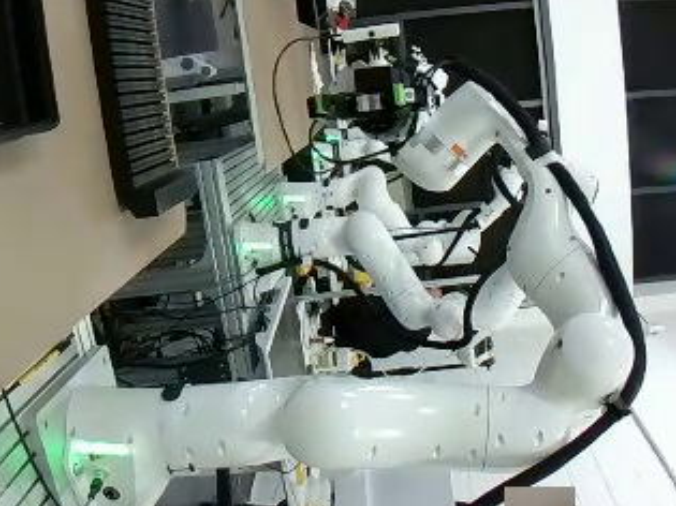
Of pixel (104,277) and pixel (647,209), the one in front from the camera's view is pixel (104,277).
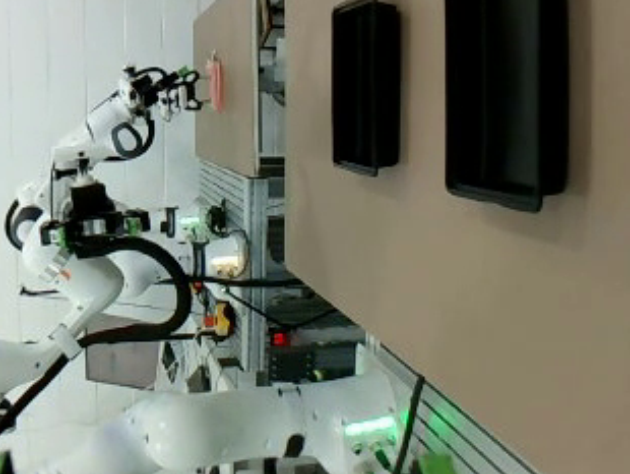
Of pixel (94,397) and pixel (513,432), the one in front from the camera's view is pixel (513,432).
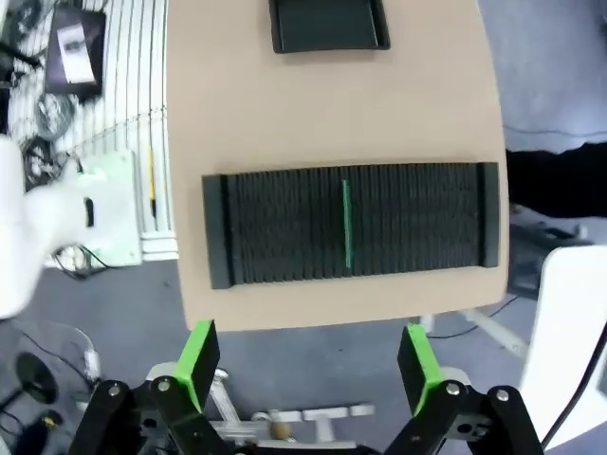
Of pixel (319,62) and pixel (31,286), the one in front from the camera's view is pixel (31,286).
